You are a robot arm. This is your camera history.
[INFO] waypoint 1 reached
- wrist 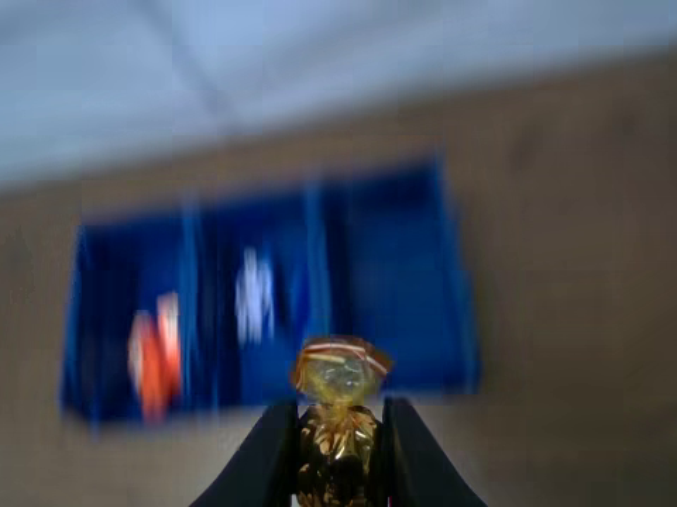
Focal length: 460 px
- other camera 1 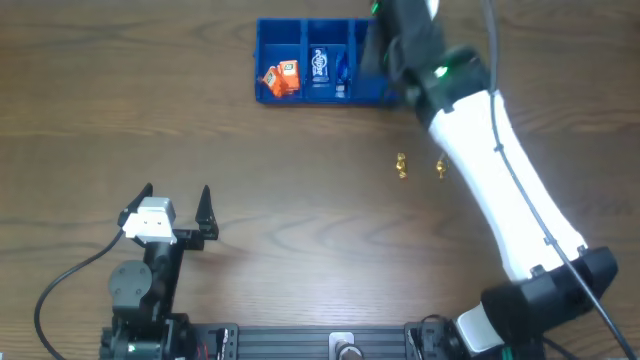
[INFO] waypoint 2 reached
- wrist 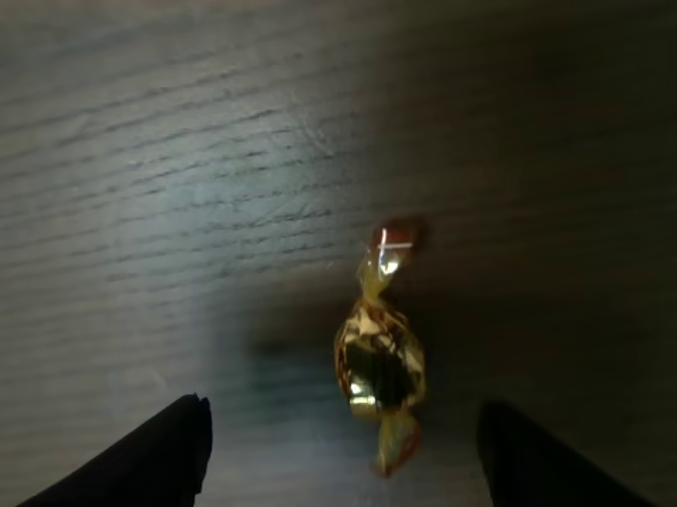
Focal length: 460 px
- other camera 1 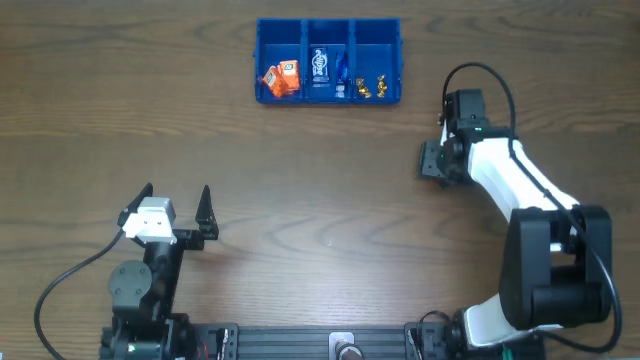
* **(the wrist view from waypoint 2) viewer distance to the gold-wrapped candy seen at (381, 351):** 100 millimeters.
